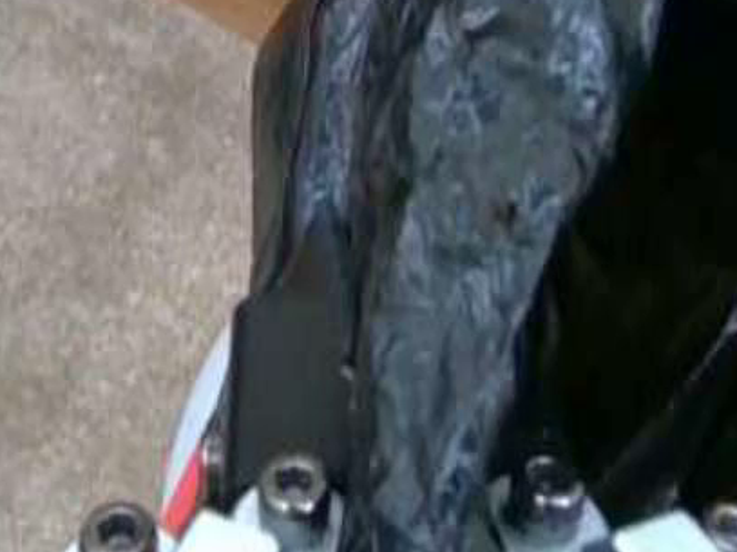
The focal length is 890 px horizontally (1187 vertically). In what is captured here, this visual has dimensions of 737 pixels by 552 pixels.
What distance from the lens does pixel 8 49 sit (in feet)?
1.789

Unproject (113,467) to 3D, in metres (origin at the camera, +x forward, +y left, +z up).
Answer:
(0.421, 0.125, -0.070)

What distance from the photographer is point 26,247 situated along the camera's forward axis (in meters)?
0.470

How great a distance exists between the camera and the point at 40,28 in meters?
0.565

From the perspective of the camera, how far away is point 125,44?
0.583m

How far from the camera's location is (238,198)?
0.544m

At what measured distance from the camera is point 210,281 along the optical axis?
19.79 inches

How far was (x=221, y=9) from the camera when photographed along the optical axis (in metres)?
0.616

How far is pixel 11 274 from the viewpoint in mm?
458

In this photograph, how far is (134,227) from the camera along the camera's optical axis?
0.504 metres
